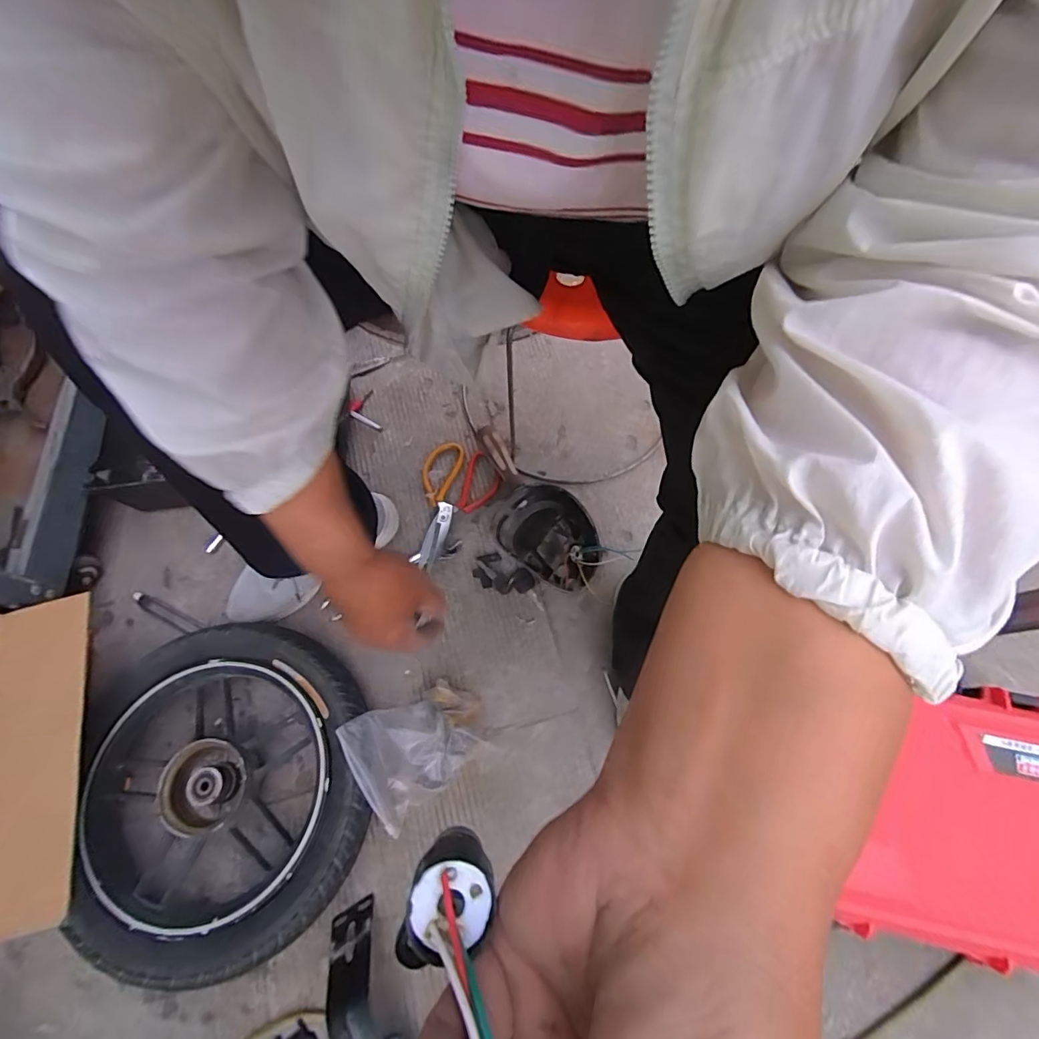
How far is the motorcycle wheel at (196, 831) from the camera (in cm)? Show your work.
Opposite edges: (217, 625), (215, 985)
Physical size: about 41.9 cm
Size in the image = sqrt((217 - 215)^2 + (985 - 625)^2) = 360 px
Focal length: about 500 px
Depth = focal length * physical size / size in the image = 500 * 41.9 / 360 = 58.2 cm
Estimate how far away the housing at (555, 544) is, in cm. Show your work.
Opposite edges: (504, 500), (597, 567)
Physical size: about 15.7 cm
Size in the image = sqrt((597 - 504)^2 + (567 - 500)^2) = 115 px
Depth = focal length * physical size / size in the image = 500 * 15.7 / 115 = 68.3 cm
